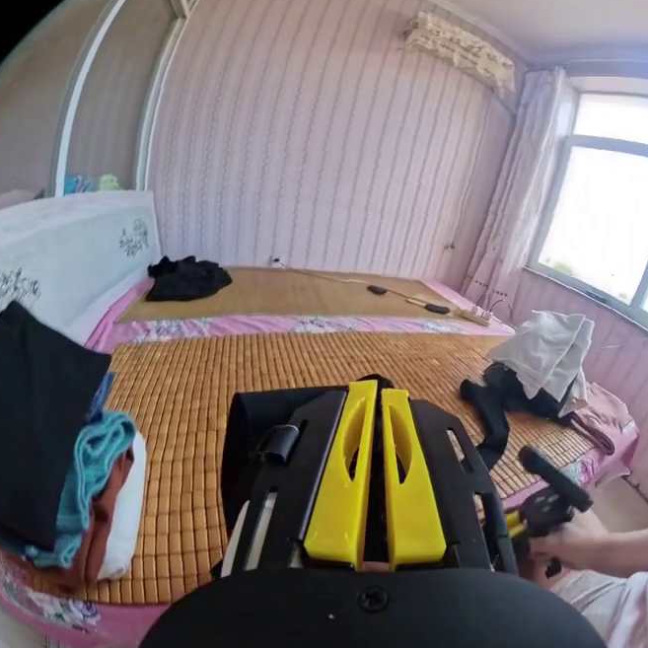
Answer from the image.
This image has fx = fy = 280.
If I'm looking through this camera, how far away is the spot at pixel x=357, y=168 (centimetres)? A rough figure will do. Write numbers in words. two hundred thirty centimetres
How much farther away does the spot at pixel x=562, y=216 sit than the spot at pixel x=212, y=556 (centimetres)? A rough figure will do. Write numbers in words. one hundred sixty-five centimetres
From the camera, how far is the spot at pixel x=327, y=264 (centimetres)? A rough figure will do. Write numbers in words. two hundred sixty centimetres
Estimate the camera's range to the spot at pixel x=546, y=347. [centimetres] A rough figure will do. Write numbers in words. eighty-seven centimetres
From this vantage point, how far off is the spot at pixel x=503, y=399 (centimetres)? A rough figure will do. Write numbers in words. ninety-two centimetres
